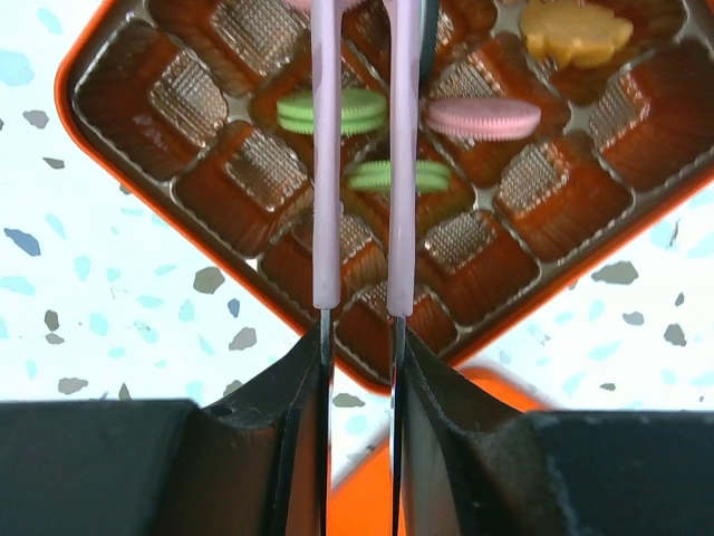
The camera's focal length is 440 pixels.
> closest to cam between pixel column 490, row 82 and pixel column 577, row 26?
[A] pixel column 577, row 26
[B] pixel column 490, row 82
A
> Estimate the distance that separates pixel column 336, row 440 and pixel column 498, row 96.
[A] 9 in
[B] 15 in
[C] 5 in
[D] 26 in
A
> Tell me the distance from the camera to pixel column 30, row 305.
[A] 14 in
[B] 7 in
[C] 10 in
C
> Can you tell how far pixel column 297, row 380 is from the camera?
[A] 4 in
[B] 7 in
A
> 6 in — is pixel column 498, row 96 closer than that to the camera?
[A] Yes
[B] No
B
